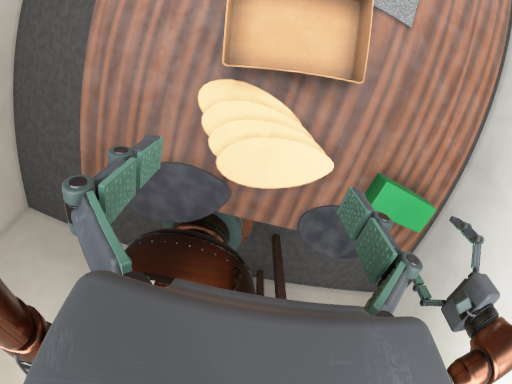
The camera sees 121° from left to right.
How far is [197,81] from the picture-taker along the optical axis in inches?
16.31

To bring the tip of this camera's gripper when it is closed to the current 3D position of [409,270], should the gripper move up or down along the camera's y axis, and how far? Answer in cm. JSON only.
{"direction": "down", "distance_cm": 5.1}

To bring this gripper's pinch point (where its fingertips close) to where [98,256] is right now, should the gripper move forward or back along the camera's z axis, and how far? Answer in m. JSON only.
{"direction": "back", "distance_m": 0.103}

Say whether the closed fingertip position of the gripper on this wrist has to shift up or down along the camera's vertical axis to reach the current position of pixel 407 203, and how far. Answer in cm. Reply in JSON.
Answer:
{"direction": "down", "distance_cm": 3.8}

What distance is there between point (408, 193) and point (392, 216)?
6.6 centimetres

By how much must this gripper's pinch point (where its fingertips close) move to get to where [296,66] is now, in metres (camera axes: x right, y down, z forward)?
(0.074, -0.218, 0.227)

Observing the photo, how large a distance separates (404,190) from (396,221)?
0.082 meters

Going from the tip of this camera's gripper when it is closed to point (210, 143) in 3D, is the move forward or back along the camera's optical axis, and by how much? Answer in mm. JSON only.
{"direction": "forward", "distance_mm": 287}

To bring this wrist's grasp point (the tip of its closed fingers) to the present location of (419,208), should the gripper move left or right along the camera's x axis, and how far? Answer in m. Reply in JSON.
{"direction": "right", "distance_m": 0.395}

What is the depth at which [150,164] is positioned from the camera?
144mm

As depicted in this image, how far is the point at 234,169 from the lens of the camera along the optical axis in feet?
1.568

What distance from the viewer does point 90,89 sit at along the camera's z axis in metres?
0.408

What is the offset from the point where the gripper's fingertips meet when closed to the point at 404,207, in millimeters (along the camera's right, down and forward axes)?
(346, 47, 320)

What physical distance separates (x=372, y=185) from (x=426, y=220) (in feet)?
0.633

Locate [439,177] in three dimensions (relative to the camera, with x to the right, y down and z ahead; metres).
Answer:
(0.479, -0.038, 0.505)

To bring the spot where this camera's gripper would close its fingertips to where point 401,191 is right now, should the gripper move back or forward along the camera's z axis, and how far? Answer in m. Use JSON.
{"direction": "forward", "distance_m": 0.299}

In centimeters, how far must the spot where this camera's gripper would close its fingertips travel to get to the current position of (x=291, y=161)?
31.0

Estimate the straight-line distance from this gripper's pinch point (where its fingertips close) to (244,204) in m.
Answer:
0.379

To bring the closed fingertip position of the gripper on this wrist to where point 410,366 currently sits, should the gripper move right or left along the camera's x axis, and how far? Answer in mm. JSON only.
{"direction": "right", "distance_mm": 35}

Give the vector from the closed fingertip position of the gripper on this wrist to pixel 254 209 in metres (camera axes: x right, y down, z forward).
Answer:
(-0.004, 0.051, 0.382)
